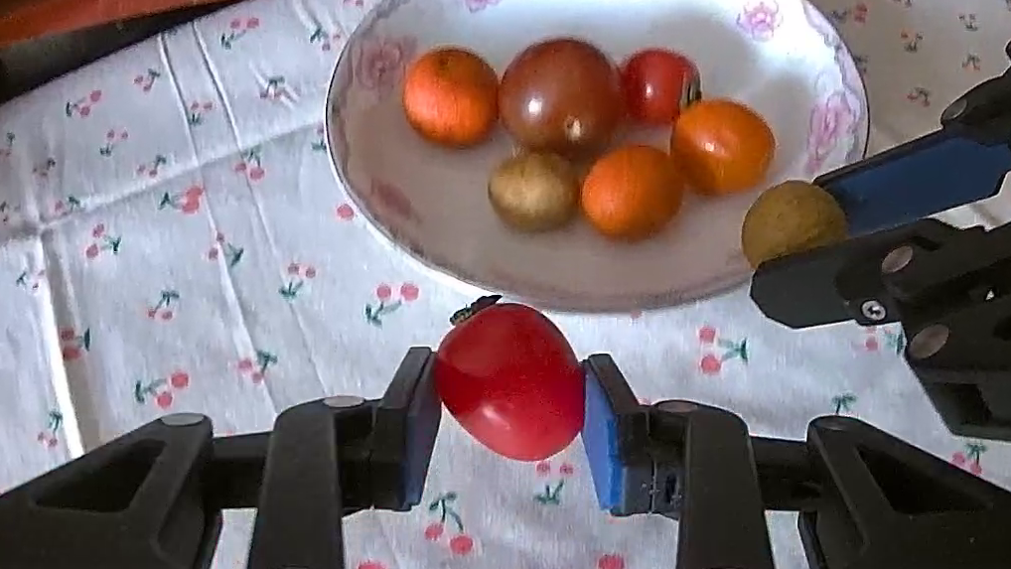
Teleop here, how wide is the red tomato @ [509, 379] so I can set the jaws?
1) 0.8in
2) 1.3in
2)

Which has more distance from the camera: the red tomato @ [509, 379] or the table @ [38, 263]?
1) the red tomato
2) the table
2)

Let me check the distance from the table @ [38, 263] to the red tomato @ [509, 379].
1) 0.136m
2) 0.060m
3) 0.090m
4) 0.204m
4)

